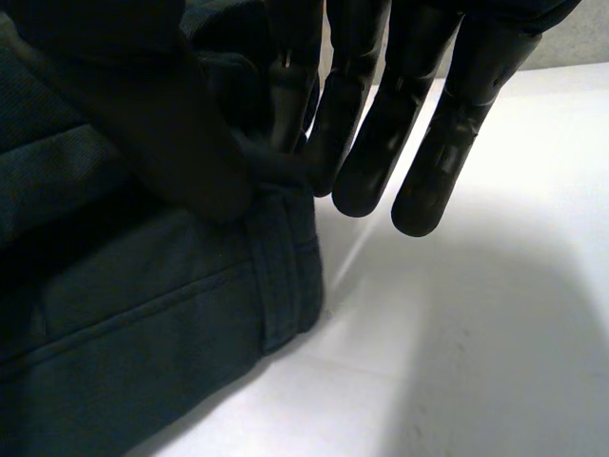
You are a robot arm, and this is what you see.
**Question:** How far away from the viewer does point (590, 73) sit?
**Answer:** Approximately 44.2 cm

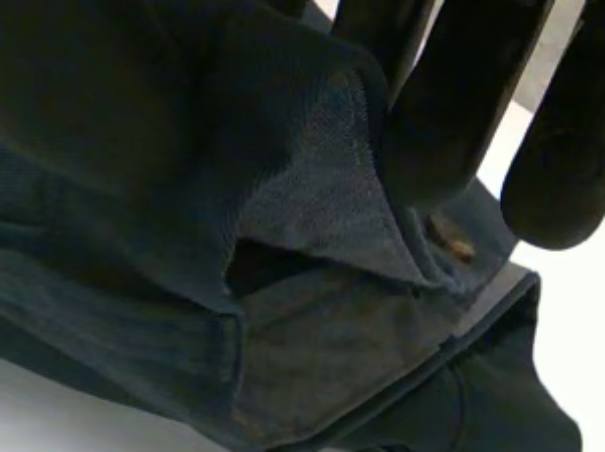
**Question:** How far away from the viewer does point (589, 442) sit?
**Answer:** Approximately 27.7 cm

